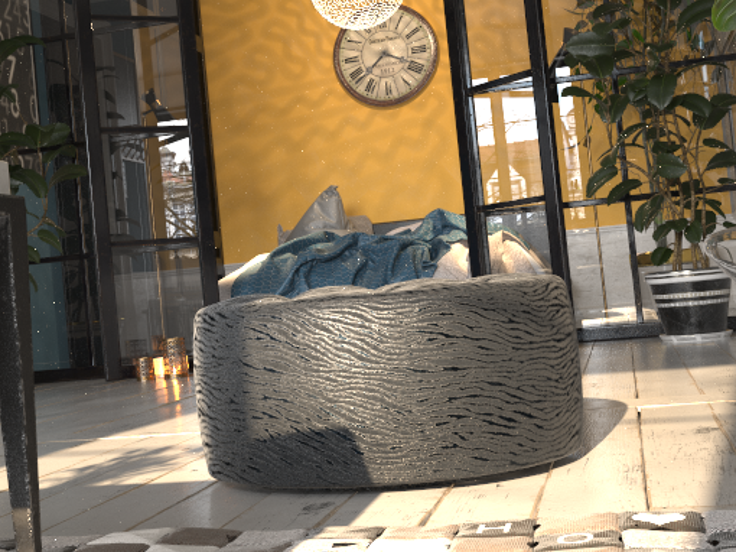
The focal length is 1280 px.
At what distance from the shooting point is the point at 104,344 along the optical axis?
5979 millimetres

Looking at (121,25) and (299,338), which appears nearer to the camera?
(299,338)

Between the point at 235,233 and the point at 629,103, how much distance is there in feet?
13.8

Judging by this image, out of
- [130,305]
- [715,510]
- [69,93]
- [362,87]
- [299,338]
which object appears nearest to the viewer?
[715,510]

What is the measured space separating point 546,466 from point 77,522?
2.79 ft

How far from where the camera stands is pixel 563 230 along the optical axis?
221 inches

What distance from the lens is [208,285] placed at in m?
6.31

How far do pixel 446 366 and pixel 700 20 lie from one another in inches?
149

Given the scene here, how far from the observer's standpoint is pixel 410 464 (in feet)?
7.02

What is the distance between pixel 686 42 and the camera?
19.4 feet

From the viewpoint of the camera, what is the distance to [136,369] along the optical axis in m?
5.96

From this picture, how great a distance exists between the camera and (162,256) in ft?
20.3

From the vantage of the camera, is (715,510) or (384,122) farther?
(384,122)

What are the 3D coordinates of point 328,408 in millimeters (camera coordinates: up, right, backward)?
(-220, -68, -2146)

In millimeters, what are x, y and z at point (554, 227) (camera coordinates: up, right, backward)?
(211, 798, -5620)

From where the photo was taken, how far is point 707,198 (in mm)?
5445

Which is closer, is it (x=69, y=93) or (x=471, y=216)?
(x=471, y=216)

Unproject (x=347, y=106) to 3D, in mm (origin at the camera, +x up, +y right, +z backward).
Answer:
(1186, -149, -8928)

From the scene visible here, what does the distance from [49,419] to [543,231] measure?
96.2 inches

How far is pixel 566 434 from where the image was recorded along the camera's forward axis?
231cm

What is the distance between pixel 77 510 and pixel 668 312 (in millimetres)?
3689

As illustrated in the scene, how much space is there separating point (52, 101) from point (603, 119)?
2847mm

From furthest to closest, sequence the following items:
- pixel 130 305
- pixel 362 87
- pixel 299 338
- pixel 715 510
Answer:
pixel 362 87 > pixel 130 305 > pixel 299 338 > pixel 715 510
